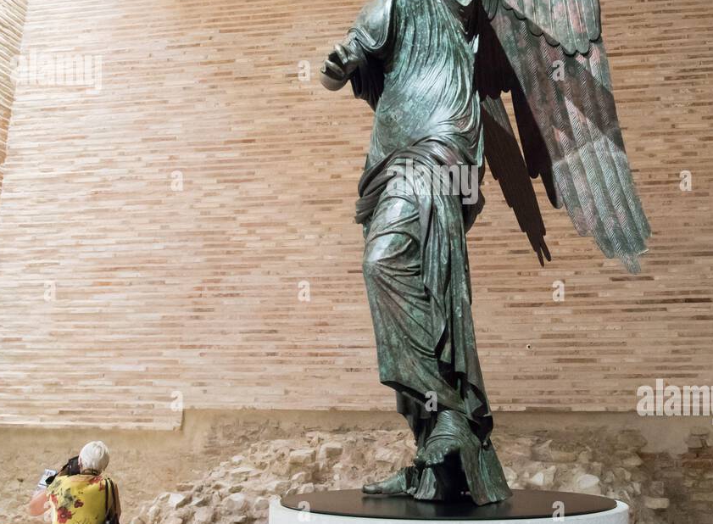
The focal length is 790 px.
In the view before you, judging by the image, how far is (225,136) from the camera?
26.5 ft

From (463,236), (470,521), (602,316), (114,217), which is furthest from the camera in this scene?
(114,217)

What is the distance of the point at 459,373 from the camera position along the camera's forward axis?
7.98 feet

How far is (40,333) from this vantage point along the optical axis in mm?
8070

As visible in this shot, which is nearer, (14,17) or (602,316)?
(602,316)

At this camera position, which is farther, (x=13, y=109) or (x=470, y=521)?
(x=13, y=109)

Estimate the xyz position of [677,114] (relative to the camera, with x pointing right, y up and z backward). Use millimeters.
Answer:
(2942, 1345, -6987)

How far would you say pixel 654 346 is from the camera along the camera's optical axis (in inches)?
261

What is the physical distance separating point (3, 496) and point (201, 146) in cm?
371

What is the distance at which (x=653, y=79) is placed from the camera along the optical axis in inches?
280

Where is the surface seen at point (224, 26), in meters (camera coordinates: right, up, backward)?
(-1.37, 2.46, -8.35)

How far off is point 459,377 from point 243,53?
254 inches

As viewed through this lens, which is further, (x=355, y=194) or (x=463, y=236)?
(x=355, y=194)

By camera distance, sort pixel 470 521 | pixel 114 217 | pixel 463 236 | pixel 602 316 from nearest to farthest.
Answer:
pixel 470 521 → pixel 463 236 → pixel 602 316 → pixel 114 217

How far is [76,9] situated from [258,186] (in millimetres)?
3091

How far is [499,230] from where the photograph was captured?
7.23m

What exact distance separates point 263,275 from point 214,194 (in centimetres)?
99

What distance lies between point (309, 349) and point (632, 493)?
119 inches

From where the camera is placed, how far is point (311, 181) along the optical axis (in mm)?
7727

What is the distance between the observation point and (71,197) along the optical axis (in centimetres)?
833

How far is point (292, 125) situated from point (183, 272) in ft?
5.81

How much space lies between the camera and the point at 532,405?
267 inches

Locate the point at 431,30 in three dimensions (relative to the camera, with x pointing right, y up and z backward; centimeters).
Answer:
(27, 82, -277)
